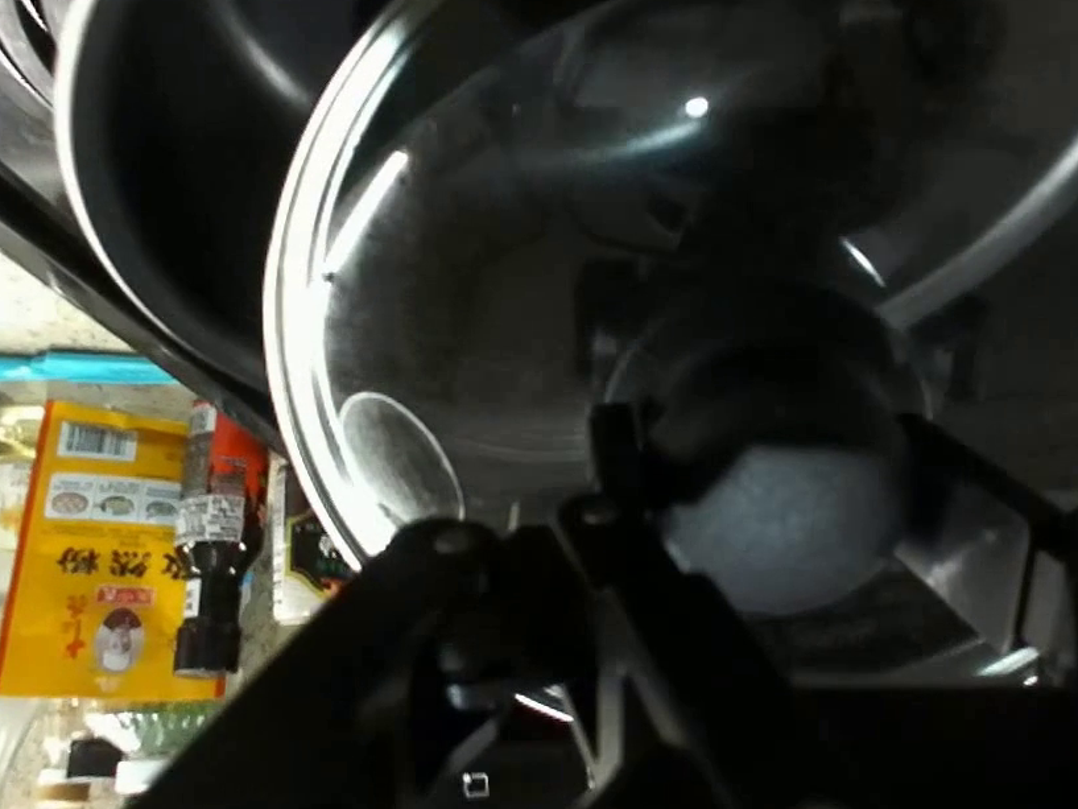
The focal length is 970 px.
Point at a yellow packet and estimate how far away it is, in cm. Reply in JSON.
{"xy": [94, 606], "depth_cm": 55.4}
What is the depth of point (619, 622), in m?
0.10
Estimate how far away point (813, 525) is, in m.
0.15
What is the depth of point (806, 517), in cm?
14.7
